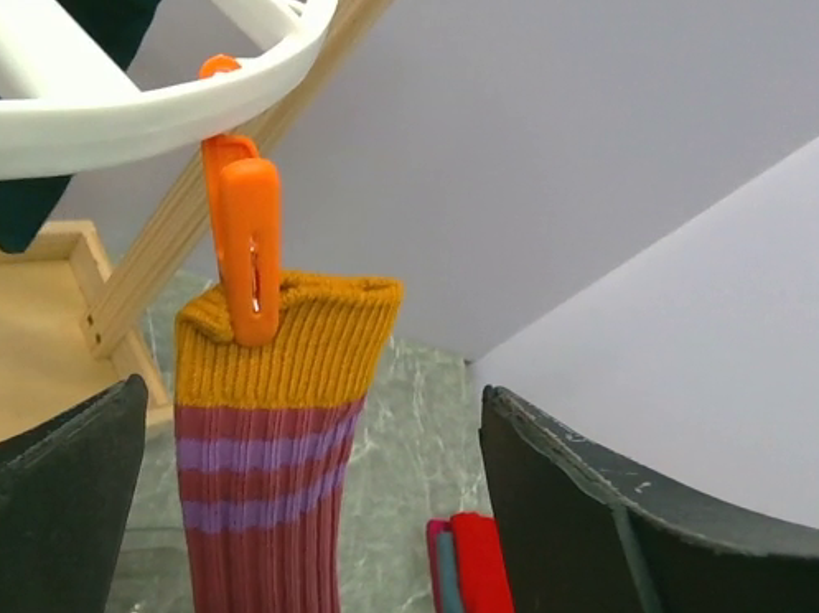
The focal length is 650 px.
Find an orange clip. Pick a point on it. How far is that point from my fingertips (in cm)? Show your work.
Where the fingertips would meet: at (313, 397), depth ~ 14.9 cm
Orange clip: at (244, 188), depth ~ 15.3 cm
Ahead = object depth - fingertip depth = 15.3 - 14.9 = 0.4 cm
Right of the fingertips ~ -1.6 cm
Down from the fingertips ~ -4.9 cm
Distance = sqrt(ahead**2 + right**2 + down**2) = sqrt(0.4**2 + (-1.6)**2 + (-4.9)**2) = 5.2 cm
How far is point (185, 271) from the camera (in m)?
0.809
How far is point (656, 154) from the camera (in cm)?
76.5
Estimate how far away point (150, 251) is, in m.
0.566
